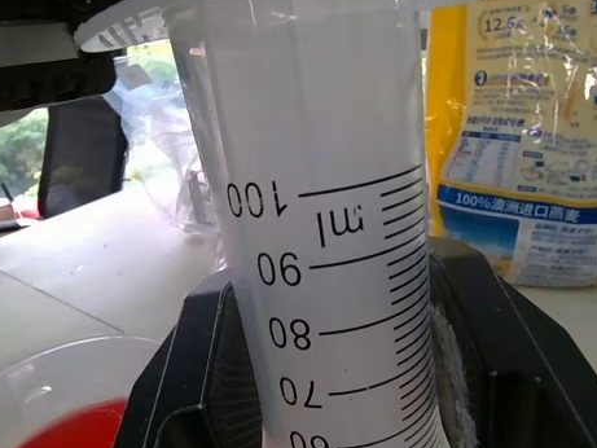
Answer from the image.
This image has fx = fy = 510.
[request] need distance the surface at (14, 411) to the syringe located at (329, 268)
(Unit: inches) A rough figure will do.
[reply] roughly 7 in
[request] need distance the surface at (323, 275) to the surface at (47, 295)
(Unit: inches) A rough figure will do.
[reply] roughly 17 in
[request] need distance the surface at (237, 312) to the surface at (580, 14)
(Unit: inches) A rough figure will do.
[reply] roughly 14 in
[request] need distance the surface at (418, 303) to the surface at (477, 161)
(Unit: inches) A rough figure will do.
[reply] roughly 12 in
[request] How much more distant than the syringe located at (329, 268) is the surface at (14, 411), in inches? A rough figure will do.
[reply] roughly 5 in
